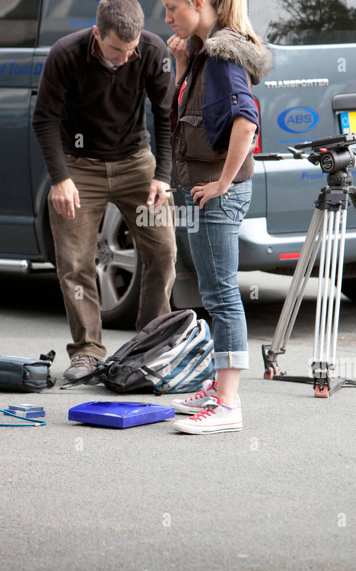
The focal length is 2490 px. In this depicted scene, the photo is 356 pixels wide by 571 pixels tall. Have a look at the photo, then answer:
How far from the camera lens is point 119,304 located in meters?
13.9

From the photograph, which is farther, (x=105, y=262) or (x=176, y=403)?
(x=105, y=262)

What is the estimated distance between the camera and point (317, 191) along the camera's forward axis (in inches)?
517

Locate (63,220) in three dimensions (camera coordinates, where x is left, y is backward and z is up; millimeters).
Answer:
(567, -12307, 320)

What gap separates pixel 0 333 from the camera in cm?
1409

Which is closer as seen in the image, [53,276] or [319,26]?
[319,26]

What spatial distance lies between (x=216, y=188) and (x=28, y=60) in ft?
14.5

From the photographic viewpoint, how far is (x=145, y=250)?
12.5 metres

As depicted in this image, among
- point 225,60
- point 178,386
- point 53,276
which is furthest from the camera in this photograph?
point 53,276

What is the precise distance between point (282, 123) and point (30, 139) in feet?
5.93

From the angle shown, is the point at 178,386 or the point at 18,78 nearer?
the point at 178,386

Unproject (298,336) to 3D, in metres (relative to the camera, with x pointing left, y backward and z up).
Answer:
(-0.68, -14.09, -0.29)

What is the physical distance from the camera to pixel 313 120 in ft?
42.5

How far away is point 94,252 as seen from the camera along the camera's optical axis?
41.0 feet

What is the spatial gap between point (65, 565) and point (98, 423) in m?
3.15

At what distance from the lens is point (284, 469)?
9.05 metres

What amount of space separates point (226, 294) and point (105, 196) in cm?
231

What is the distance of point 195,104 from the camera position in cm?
1002

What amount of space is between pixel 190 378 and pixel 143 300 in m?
1.15

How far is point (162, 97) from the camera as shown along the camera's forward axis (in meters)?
12.2

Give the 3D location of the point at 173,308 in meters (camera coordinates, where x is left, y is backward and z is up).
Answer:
(0.02, -14.14, -0.13)

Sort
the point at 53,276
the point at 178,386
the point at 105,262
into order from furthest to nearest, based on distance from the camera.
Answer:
the point at 53,276
the point at 105,262
the point at 178,386

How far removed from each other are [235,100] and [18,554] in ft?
9.13
